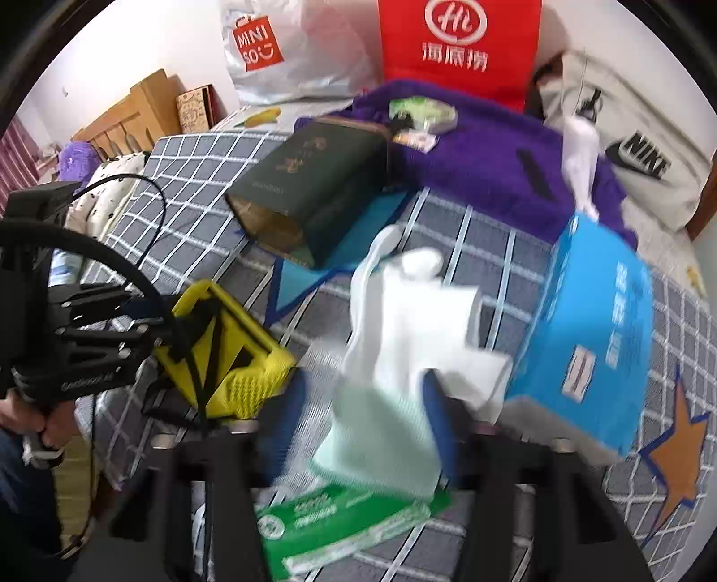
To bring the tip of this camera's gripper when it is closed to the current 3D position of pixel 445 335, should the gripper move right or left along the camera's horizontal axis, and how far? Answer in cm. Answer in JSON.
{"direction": "right", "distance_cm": 4.0}

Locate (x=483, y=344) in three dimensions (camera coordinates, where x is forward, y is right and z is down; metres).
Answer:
(0.173, 0.080, 0.027)

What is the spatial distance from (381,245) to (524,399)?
5.12 inches

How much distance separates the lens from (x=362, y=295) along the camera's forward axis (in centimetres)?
15.1

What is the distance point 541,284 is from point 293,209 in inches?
7.65

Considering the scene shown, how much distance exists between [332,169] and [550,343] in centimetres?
16.8

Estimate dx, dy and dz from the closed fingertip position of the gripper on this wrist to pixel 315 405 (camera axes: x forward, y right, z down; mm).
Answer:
(27, -31, 25)

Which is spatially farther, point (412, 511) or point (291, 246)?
point (291, 246)

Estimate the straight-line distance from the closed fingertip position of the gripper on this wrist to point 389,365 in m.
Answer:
0.02

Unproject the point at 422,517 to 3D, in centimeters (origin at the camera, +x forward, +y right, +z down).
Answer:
(12.4, 3.4, 12.6)

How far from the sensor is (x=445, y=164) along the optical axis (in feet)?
0.67

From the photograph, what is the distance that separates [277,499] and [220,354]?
0.330 feet

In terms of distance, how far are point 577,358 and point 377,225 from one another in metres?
0.18

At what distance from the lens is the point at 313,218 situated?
0.17 m

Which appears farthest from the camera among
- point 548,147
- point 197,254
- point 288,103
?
point 288,103

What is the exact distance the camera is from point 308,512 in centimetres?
12.6

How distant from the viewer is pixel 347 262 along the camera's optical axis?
0.20m

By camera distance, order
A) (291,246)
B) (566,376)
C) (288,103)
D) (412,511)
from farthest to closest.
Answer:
(288,103) > (291,246) > (412,511) > (566,376)

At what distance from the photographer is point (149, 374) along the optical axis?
0.17 m

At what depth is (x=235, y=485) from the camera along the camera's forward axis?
51 mm

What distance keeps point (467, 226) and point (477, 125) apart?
20.4 cm

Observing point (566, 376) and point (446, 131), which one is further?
point (446, 131)

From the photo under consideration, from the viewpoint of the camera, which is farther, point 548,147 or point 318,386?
point 548,147

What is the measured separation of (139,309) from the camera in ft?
0.51

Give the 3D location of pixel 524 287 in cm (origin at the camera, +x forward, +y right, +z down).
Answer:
(19.0, 12.5, -1.3)

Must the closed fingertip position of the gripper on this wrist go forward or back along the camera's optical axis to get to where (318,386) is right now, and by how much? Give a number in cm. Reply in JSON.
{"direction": "forward", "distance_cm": 3.2}

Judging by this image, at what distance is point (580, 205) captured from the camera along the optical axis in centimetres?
19.9
